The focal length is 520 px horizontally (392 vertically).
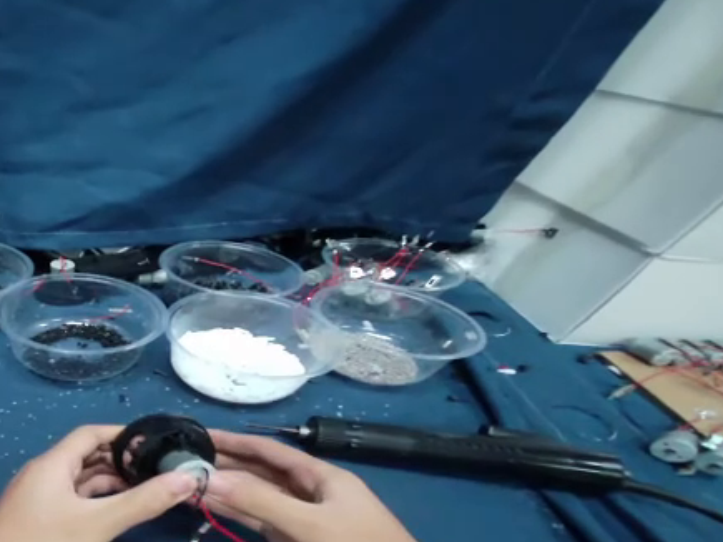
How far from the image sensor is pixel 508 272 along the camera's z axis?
77.7cm

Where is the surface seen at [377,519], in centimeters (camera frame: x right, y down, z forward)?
(1.4, 14.7, 24.4)

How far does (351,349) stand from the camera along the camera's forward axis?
20.62 inches

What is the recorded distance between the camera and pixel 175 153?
0.500 m

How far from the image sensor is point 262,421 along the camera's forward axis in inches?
15.39

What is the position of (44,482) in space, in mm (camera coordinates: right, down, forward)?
(-127, 122, 189)

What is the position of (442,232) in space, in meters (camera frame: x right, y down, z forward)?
(0.081, -0.053, 0.732)

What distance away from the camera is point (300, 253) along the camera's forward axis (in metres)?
0.737

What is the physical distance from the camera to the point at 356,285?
23.67 inches

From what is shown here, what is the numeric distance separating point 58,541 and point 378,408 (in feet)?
1.058

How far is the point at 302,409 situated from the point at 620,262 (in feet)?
1.187

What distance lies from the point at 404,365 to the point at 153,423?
0.302 m

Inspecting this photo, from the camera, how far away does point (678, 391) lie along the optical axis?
633mm

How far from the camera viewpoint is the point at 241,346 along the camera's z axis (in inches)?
18.11

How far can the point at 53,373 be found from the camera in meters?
0.358
